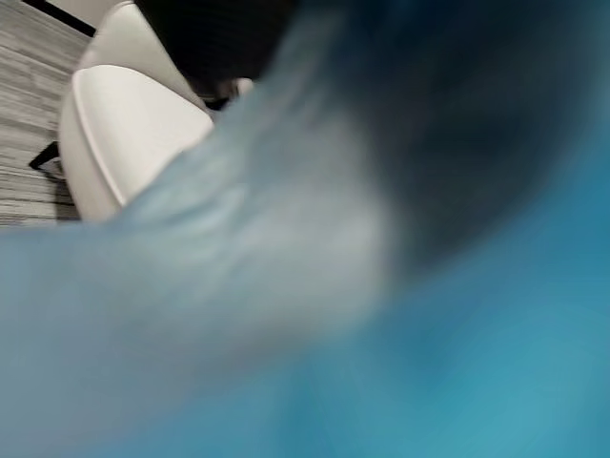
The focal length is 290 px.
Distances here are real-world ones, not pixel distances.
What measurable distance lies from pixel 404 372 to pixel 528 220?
4.9cm

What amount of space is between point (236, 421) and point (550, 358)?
0.073m

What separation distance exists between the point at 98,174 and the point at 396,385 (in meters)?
0.651

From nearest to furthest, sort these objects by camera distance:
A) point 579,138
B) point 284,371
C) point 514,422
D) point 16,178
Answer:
1. point 514,422
2. point 284,371
3. point 579,138
4. point 16,178

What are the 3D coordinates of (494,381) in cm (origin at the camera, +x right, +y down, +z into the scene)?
(3.8, 3.0, 6.0)

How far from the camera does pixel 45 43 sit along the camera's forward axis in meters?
1.068

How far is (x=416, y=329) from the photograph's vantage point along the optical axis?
72mm

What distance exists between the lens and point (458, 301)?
0.071m

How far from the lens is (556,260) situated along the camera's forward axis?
0.076 m

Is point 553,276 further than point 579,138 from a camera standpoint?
No

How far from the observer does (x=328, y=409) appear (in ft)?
0.226

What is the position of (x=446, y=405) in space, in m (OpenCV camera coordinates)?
(0.028, 0.036, 0.061)

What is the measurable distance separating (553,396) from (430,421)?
3.6 centimetres

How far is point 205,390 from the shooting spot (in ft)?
0.265

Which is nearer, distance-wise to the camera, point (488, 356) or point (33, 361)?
point (488, 356)

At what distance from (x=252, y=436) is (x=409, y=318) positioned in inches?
1.92

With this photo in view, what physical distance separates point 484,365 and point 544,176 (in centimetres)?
5.0

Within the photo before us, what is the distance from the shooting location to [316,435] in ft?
0.219

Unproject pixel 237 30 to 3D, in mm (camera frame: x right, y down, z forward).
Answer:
(-18, -48, 67)

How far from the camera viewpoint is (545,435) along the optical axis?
74 millimetres

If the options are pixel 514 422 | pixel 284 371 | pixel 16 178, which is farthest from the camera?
pixel 16 178

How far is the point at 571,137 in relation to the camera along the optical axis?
0.101 metres

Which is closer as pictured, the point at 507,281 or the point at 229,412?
the point at 507,281
